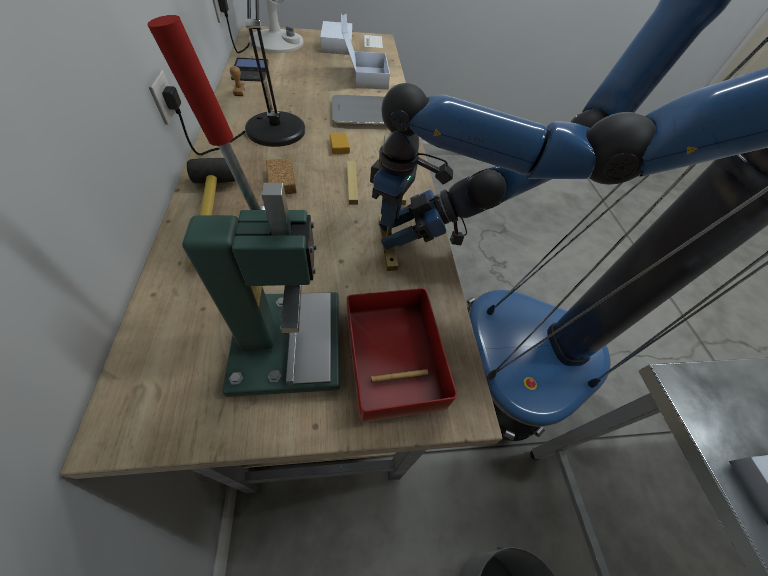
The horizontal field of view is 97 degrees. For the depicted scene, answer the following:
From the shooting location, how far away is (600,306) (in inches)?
42.93

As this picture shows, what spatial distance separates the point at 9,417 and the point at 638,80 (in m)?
1.130

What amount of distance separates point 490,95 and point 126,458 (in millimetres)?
2518

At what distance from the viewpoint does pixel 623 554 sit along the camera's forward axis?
1189 mm

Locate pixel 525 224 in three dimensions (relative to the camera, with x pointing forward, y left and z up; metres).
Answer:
(2.153, -0.890, 0.399)

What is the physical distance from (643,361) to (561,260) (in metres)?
0.657

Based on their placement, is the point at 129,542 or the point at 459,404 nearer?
the point at 459,404

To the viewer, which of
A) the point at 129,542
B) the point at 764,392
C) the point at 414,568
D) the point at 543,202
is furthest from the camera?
the point at 543,202

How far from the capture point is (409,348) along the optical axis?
629mm

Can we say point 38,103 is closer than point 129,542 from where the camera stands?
Yes

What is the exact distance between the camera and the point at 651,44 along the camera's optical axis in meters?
0.642

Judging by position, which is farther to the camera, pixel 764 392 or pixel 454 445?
pixel 764 392

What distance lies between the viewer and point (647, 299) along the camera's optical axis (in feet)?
3.110

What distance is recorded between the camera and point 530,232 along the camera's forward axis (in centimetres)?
211.4

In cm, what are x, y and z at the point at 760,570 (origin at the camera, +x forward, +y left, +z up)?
(57.1, -62.7, -47.1)

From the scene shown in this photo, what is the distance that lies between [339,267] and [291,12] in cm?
178.3

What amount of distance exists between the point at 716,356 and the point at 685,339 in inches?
5.72

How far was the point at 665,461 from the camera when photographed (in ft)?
4.538

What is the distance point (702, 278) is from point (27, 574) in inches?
111.33

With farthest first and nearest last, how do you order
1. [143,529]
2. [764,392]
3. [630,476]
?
[630,476]
[764,392]
[143,529]

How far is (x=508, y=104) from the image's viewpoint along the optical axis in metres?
2.280

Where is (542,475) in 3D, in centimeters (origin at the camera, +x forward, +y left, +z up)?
(131.5, -60.8, -72.0)

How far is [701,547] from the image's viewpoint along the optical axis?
1221 mm
